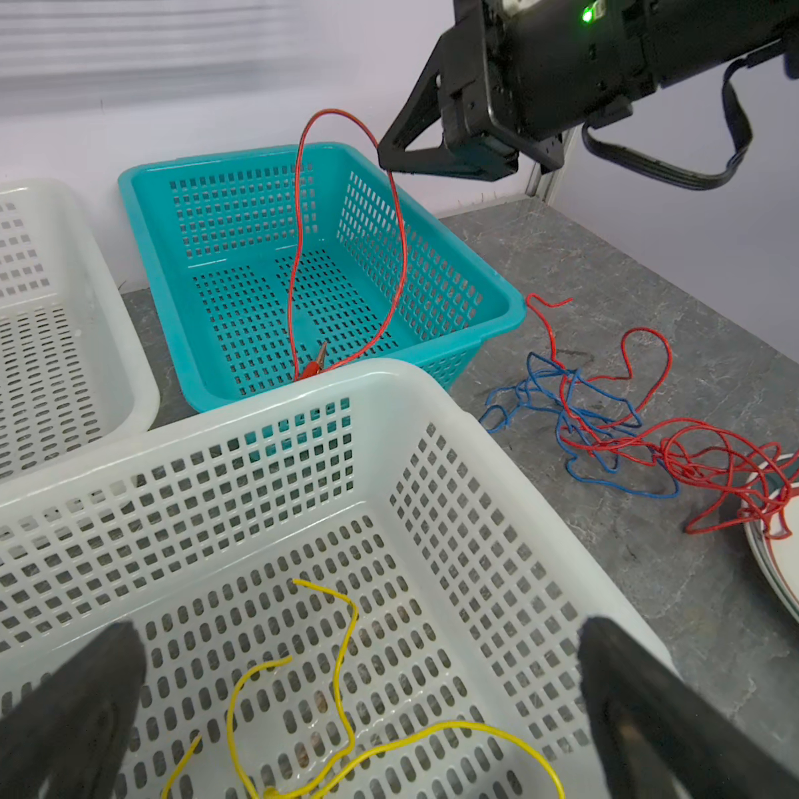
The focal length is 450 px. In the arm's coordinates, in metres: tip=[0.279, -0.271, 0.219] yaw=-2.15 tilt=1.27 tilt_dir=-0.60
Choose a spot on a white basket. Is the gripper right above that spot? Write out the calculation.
White basket: at (340, 481)
Going straight down, the gripper lands at: (323, 785)
Error right in the picture ≈ 0.007 m
Error up in the picture ≈ 0.156 m
Picture right, in the arm's axes = (cos(yaw), sin(yaw)) = (cos(-2.15), sin(-2.15)) = (-0.547, -0.837)
Picture up, in the arm's axes = (-sin(yaw), cos(yaw)) = (0.837, -0.547)
Move = error right × picture right + error up × picture up = 0.007 × (-0.547, -0.837) + 0.156 × (0.837, -0.547) = (0.127, -0.091) m
New position = tip + move = (0.279, -0.271) + (0.127, -0.091) = (0.406, -0.362) m
Distance to move = √(0.127² + (-0.091)²) = 0.156 m
Lined up (within 0.02 m)? 0.156 ≥ 0.02, so no
